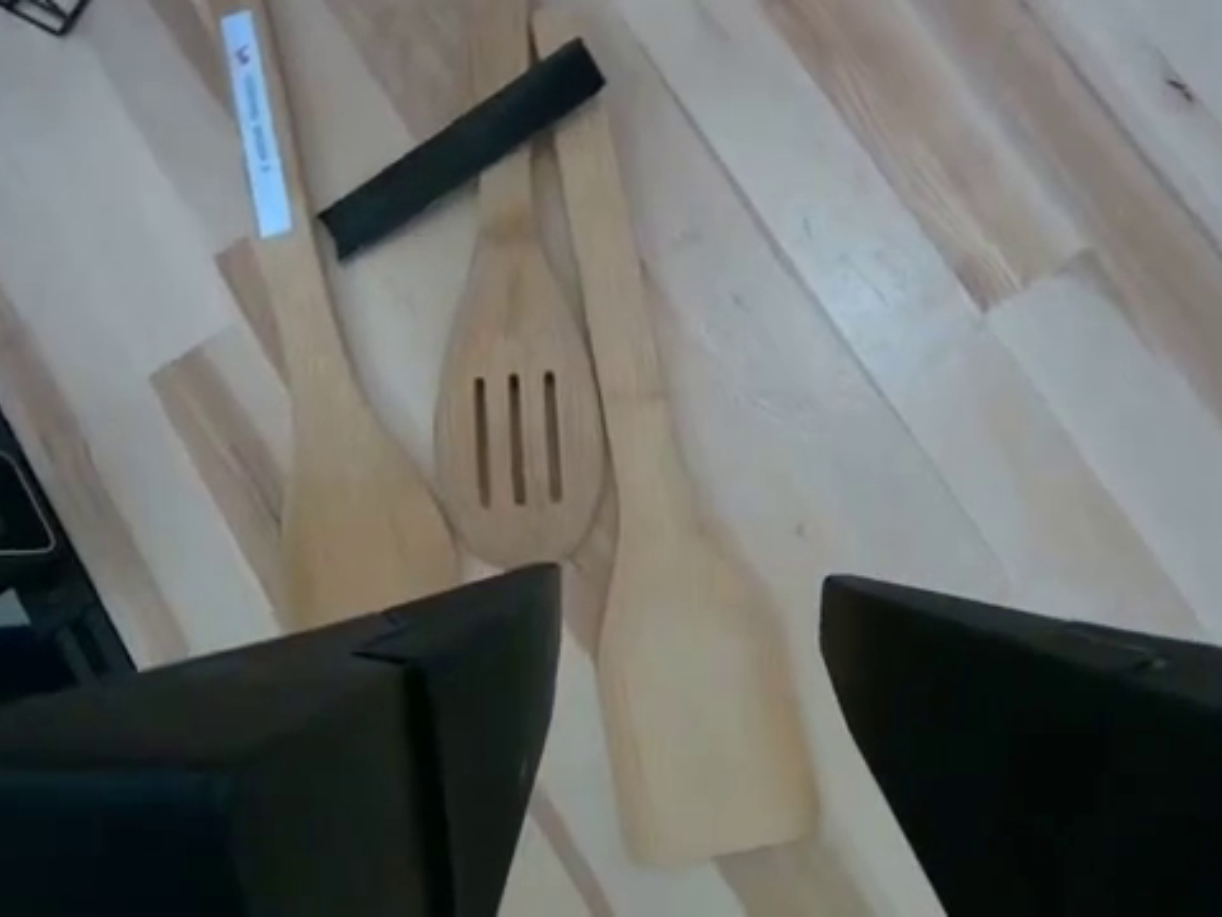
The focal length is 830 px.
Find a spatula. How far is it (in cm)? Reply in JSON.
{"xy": [703, 717], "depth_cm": 27.6}
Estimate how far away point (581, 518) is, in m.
0.29
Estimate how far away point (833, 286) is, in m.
0.29
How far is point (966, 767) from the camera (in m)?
0.08
